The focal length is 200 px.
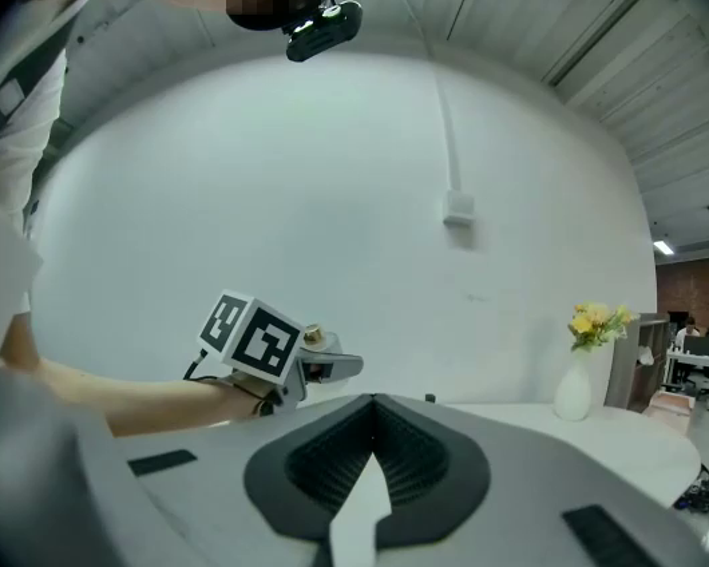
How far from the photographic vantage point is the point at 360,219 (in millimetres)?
556

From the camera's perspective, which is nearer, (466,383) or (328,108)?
(466,383)

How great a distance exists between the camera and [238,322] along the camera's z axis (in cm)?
16.0

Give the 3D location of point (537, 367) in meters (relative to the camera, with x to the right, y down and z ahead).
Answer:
(0.643, 0.294, 0.514)

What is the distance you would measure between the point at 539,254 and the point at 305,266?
790 mm

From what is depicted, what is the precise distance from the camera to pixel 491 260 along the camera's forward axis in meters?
0.544

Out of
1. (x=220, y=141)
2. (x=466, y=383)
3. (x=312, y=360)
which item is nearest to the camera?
(x=312, y=360)

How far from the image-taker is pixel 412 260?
546 mm

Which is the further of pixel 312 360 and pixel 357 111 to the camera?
pixel 357 111

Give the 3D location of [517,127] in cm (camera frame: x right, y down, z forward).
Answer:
(69.1, -70.1, 59.3)

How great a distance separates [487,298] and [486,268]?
0.314 feet

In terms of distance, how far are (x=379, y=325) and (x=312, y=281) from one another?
21.7 cm

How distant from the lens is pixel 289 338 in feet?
0.619

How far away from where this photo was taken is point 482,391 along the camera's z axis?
0.514 meters

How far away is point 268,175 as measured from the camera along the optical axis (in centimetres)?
57.1

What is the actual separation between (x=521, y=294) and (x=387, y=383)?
0.519 metres

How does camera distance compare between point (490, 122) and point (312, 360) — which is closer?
point (312, 360)

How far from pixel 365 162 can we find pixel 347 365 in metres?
0.581

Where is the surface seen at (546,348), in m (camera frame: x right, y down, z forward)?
(0.687, 0.230, 0.518)

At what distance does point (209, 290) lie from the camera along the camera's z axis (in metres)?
0.542

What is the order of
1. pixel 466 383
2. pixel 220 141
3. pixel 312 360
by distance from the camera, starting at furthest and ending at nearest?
pixel 220 141 → pixel 466 383 → pixel 312 360

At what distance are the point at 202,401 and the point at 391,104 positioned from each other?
0.926 metres

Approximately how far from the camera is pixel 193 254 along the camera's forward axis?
0.552 m
